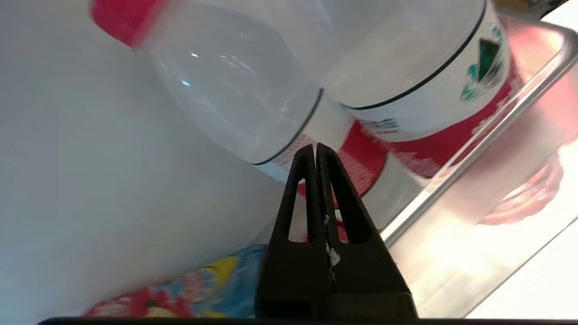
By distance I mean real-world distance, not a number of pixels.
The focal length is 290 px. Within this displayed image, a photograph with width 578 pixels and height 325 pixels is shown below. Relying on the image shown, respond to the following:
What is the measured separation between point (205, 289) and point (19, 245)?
0.12 m

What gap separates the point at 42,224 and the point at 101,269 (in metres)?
0.05

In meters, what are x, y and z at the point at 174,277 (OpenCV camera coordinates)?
(-0.095, 0.091, 0.237)

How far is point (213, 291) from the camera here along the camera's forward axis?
0.662 ft

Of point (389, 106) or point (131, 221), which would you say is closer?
point (389, 106)

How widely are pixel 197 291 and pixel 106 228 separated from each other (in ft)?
0.25

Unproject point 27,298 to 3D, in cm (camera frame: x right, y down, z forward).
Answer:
(-18.0, 9.0, 19.7)

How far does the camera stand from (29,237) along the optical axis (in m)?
0.19

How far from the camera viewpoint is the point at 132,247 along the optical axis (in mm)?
211

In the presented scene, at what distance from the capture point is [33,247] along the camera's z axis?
190 millimetres

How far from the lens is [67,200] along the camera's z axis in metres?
0.19

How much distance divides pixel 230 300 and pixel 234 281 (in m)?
0.02

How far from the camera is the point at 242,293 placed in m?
0.19

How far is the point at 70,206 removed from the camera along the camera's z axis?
0.19 m

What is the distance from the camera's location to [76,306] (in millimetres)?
210

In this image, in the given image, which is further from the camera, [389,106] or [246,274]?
[246,274]

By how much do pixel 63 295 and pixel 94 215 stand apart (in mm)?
67

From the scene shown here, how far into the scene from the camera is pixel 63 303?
206 millimetres

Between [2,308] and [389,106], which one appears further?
[2,308]

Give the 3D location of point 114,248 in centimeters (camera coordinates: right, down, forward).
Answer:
(-12.5, 5.8, 20.6)

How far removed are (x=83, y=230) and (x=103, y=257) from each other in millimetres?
24
